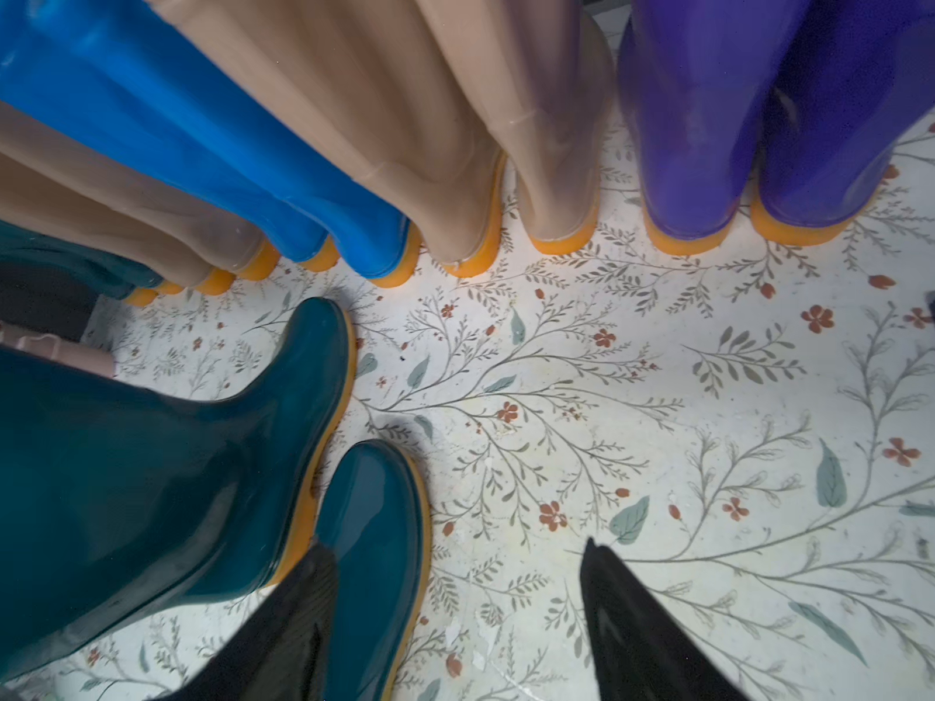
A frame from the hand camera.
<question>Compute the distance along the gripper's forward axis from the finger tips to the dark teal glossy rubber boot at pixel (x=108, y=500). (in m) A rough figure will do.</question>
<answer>around 0.09 m</answer>
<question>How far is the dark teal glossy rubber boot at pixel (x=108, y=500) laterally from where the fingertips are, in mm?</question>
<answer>left: 191 mm</answer>
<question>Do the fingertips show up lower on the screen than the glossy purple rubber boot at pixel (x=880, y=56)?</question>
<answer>yes</answer>
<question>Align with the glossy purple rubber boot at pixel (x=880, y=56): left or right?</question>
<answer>right</answer>
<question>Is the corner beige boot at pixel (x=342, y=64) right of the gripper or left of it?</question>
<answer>left</answer>
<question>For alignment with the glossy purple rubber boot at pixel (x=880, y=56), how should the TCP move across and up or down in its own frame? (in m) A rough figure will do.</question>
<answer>right: 0.16 m, then up: 0.11 m</answer>
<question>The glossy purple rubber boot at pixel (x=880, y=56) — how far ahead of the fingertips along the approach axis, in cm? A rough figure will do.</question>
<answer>around 13 cm</answer>
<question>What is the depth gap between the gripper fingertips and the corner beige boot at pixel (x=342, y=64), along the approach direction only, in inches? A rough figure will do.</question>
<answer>around 6 in</answer>
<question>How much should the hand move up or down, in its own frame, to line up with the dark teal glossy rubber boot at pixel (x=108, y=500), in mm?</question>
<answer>down: 76 mm</answer>
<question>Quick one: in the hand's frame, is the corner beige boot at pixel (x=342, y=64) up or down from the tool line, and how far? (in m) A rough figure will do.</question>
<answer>up: 0.12 m</answer>
